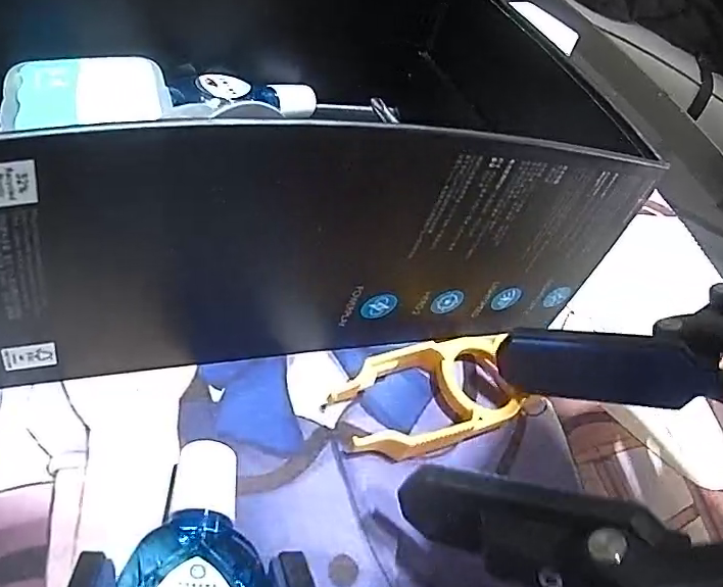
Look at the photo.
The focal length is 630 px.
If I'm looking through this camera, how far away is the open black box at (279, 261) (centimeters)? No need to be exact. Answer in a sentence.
It's roughly 13 cm from the lens.
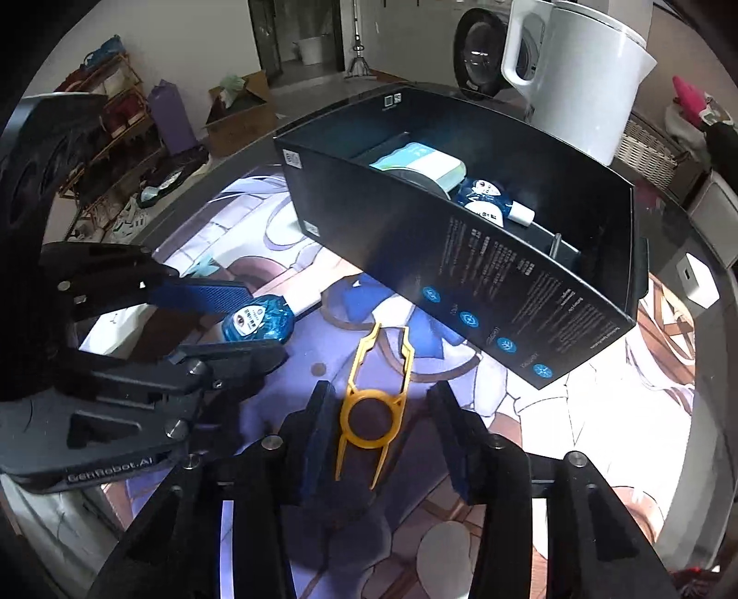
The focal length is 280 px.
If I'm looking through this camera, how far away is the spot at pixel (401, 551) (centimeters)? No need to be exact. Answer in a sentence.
It's roughly 9 cm from the lens.
